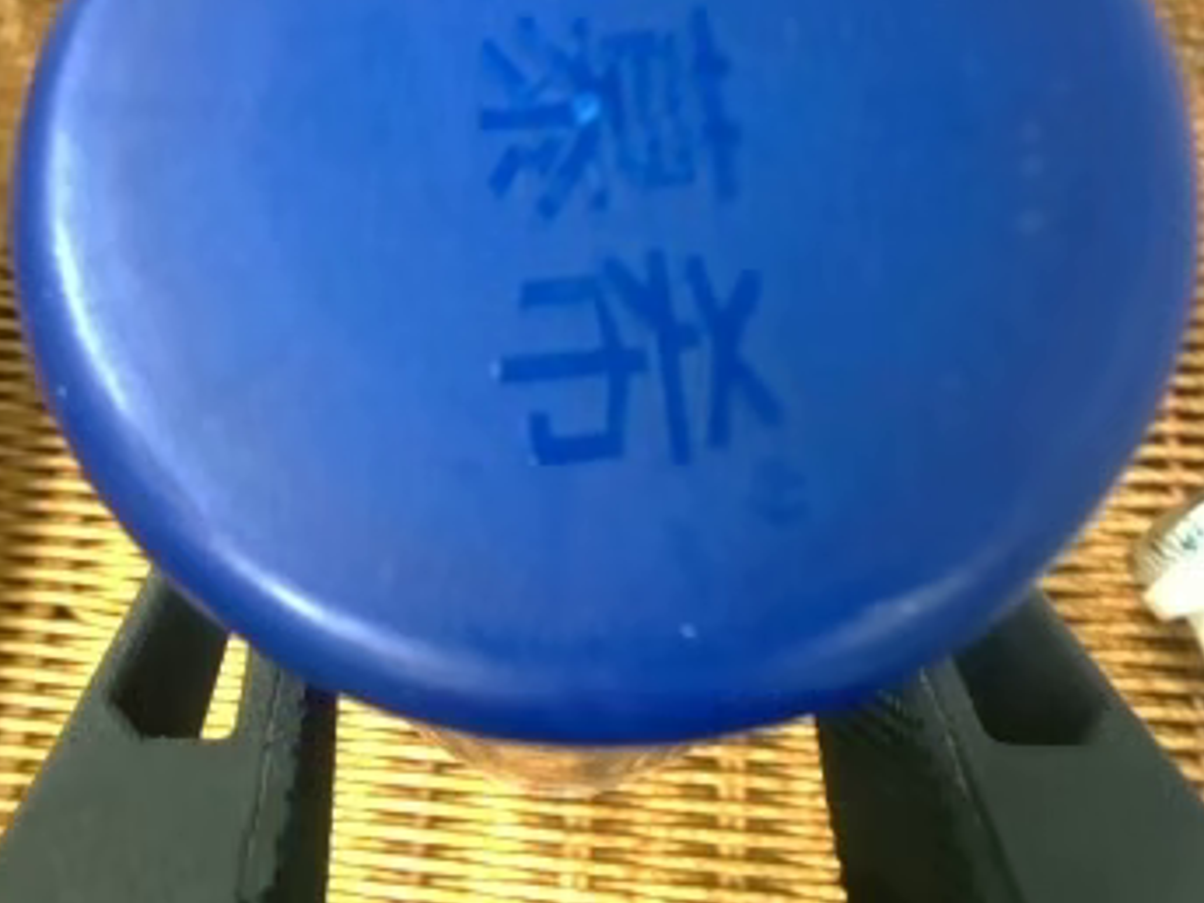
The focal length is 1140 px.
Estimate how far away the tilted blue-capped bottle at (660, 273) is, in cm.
6.0
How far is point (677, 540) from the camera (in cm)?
5.4
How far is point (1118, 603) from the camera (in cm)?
22.5
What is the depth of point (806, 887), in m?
0.213
